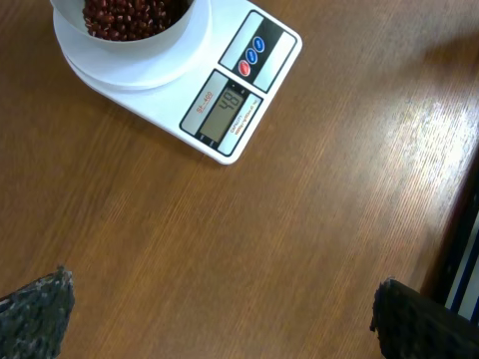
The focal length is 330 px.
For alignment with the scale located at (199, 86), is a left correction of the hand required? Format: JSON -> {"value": true}
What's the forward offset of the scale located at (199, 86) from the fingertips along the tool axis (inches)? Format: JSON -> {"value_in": 9.5}
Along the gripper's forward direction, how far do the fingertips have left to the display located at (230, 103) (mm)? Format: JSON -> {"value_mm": 238}
